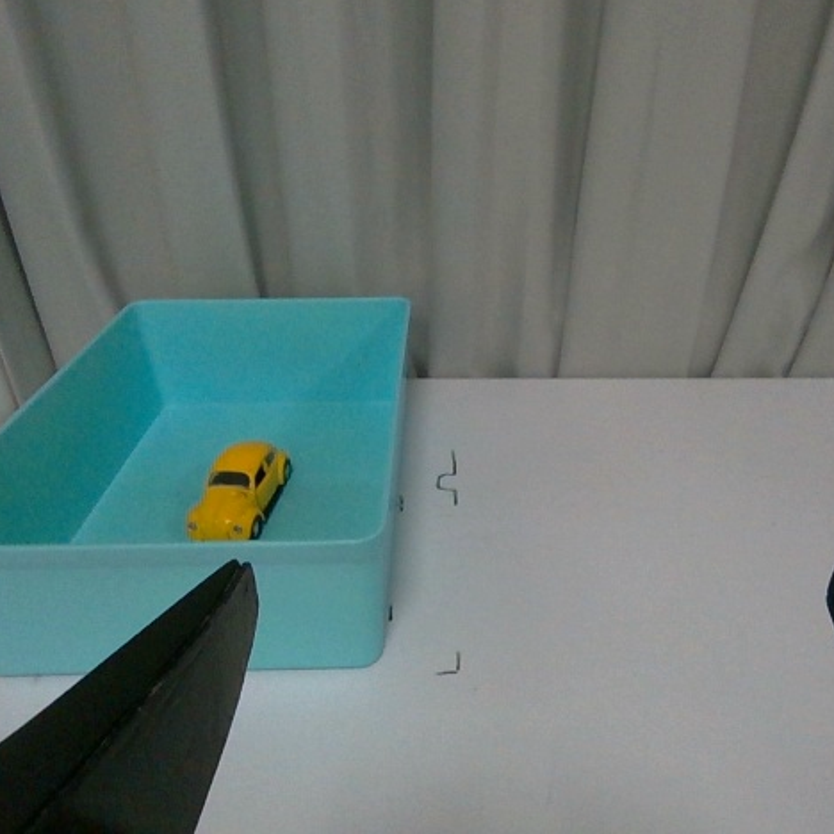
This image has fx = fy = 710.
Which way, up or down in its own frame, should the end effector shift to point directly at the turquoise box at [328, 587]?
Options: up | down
down
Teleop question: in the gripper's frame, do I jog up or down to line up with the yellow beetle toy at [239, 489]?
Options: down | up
down
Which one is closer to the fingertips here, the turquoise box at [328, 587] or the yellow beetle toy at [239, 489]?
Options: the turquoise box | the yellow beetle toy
the turquoise box
